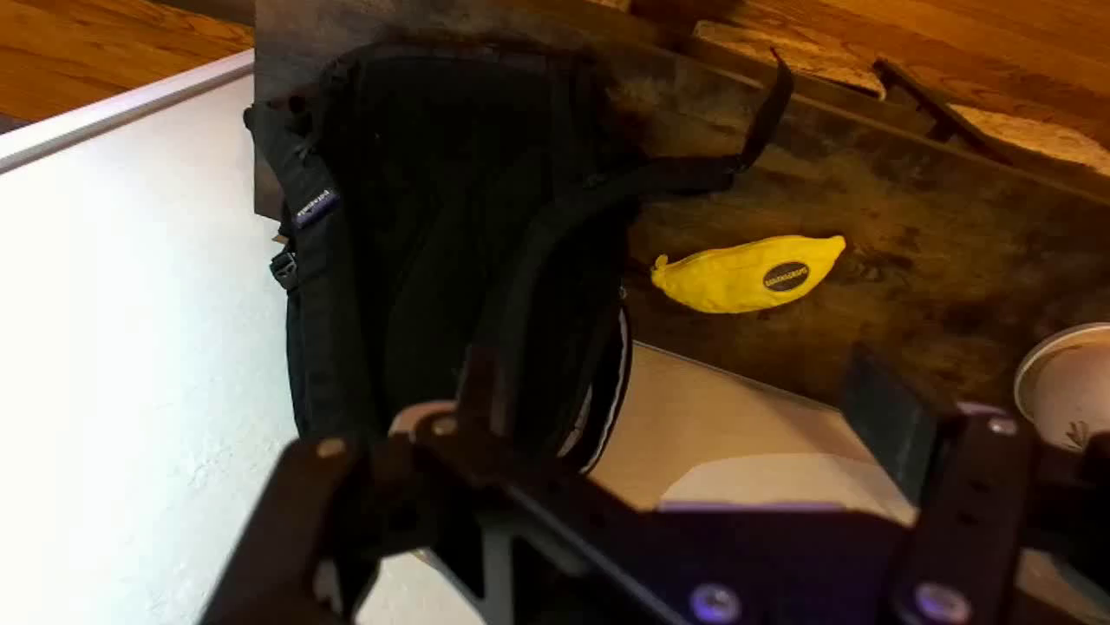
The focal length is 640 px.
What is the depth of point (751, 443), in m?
0.784
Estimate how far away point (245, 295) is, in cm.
76.0
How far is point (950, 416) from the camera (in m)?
0.126
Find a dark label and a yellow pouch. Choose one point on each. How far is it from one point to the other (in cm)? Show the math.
Dark label: pixel (787, 274), depth ≈ 70.3 cm
Yellow pouch: pixel (741, 279), depth ≈ 71.7 cm
Gap across the image ≈ 4.7 cm
Depth gap = 71.7 - 70.3 = 1.4 cm
Straight-line distance = sqrt(gap across the image^2 + depth gap^2) = sqrt(4.7^2 + 1.4^2) = 4.9 cm
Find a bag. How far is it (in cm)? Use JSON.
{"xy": [464, 174], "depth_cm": 67.8}
